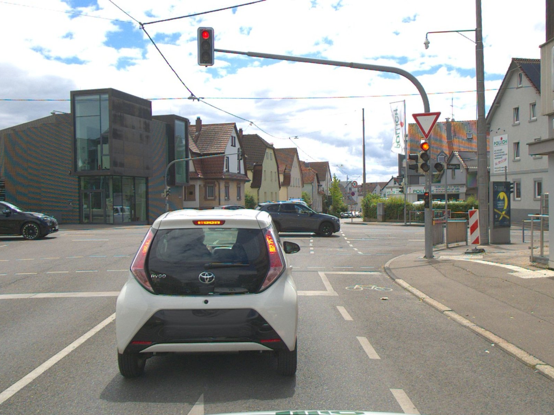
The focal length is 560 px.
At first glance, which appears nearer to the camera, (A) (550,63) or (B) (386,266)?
(A) (550,63)

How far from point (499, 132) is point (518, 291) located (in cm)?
4254

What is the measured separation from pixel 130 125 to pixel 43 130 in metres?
6.78

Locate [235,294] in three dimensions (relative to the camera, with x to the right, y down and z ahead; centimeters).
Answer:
(-36, 72, 489)

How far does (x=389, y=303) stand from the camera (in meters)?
9.04

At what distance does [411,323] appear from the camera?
743cm

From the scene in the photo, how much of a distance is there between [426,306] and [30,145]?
1741 inches

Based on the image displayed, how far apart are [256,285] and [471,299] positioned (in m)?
5.38

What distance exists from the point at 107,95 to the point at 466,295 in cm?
3739

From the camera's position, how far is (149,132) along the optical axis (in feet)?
154

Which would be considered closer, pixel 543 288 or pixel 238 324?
pixel 238 324

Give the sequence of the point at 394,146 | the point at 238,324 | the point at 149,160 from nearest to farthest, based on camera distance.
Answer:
the point at 238,324, the point at 149,160, the point at 394,146

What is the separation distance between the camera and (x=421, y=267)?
530 inches

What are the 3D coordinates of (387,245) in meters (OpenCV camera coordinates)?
(4.56, 1.48, 22.92)

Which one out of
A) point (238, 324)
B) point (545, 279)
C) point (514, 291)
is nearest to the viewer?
point (238, 324)

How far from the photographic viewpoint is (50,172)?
44252mm

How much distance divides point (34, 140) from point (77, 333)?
143ft

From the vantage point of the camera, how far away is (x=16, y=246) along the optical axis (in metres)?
22.5

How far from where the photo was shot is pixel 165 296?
472 centimetres

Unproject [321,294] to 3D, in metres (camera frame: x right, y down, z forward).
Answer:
(0.77, 1.45, 9.71)

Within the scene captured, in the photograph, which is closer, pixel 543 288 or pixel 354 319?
pixel 354 319

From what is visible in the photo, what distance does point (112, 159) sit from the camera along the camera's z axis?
138 feet

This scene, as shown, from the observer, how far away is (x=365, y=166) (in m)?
57.6
